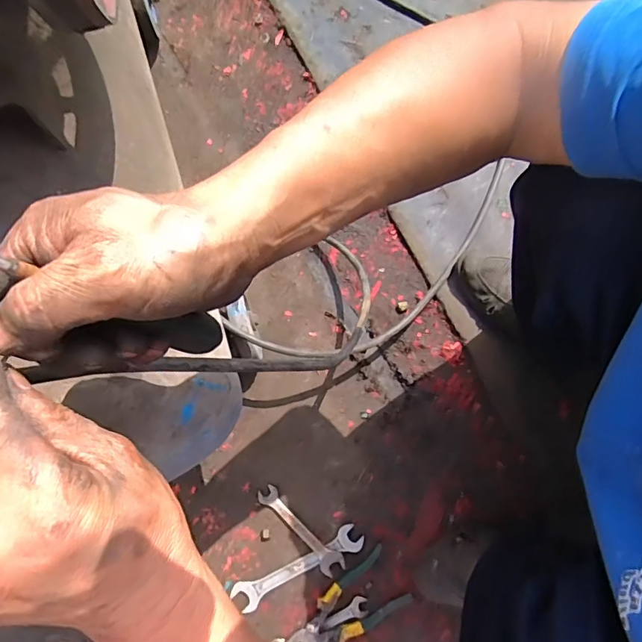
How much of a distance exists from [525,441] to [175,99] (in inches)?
32.78

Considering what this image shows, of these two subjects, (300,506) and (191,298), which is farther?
(300,506)

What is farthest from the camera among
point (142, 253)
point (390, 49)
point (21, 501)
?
point (390, 49)

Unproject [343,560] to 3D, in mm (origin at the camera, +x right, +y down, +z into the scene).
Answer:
(32, 332, 655)

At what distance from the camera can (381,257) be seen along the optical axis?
2.496ft

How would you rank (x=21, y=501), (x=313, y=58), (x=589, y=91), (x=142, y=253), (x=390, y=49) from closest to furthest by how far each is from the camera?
(x=21, y=501) → (x=142, y=253) → (x=589, y=91) → (x=390, y=49) → (x=313, y=58)

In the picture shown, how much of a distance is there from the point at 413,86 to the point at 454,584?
0.611 m

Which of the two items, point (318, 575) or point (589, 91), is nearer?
point (589, 91)

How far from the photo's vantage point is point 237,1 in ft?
3.017

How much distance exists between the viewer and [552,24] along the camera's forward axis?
28.4 cm

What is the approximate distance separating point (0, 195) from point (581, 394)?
0.731 meters

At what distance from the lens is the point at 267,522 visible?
2.222 feet

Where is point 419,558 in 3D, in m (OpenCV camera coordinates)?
(0.135, 0.325, 0.645)

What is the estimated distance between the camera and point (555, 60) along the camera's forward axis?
0.920 feet

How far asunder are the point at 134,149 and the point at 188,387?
0.230 metres

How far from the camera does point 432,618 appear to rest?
639 millimetres

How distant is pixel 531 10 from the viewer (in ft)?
0.958

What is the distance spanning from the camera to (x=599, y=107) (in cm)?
25.1

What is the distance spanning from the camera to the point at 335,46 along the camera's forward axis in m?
0.860

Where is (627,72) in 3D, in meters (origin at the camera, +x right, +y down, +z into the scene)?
(0.156, -0.126, 0.239)

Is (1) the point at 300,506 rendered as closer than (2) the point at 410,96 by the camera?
No

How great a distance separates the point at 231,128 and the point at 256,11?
264 millimetres

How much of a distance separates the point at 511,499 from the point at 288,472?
31.9cm
